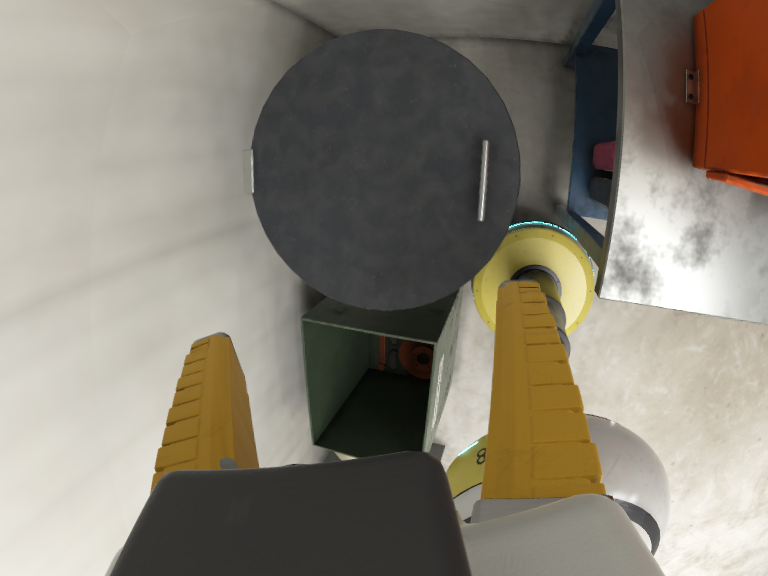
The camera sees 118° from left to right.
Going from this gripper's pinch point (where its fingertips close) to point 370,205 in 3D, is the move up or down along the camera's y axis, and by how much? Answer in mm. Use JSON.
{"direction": "up", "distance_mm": 180}

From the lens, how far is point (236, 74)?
85.3cm

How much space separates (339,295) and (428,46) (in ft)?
1.736

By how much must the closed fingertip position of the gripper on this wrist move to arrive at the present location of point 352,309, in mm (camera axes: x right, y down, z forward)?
(-96, 50, 1072)

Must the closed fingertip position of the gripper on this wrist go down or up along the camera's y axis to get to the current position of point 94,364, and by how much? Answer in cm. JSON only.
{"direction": "down", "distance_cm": 13.4}

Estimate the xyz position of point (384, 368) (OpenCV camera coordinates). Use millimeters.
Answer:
(3, 404, 1849)

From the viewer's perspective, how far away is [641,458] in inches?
12.51

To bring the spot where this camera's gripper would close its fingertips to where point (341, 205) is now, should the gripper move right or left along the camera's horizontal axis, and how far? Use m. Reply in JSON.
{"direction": "left", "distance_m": 0.076}

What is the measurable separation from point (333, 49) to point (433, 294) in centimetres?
52.3

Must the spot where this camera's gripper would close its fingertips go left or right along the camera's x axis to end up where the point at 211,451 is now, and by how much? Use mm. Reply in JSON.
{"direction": "left", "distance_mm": 35}

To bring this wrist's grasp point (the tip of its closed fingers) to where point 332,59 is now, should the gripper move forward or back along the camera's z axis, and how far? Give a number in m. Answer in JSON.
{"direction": "forward", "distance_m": 0.460}

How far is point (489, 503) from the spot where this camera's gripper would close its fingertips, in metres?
0.117

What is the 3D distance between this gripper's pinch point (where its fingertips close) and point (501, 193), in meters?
0.534

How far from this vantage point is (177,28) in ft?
2.034

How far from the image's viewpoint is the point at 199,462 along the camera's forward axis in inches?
3.05

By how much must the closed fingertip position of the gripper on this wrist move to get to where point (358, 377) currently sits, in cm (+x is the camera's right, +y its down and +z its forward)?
(-11.5, 41.0, 160.1)

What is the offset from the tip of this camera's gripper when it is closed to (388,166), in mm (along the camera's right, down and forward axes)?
(17, -246, 501)

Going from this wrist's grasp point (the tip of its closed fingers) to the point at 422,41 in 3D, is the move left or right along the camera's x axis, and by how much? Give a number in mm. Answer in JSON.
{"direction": "right", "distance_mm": 77}

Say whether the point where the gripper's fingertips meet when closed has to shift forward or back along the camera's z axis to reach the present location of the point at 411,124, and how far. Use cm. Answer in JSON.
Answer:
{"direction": "forward", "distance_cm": 46.1}

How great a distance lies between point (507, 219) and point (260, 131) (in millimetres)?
537
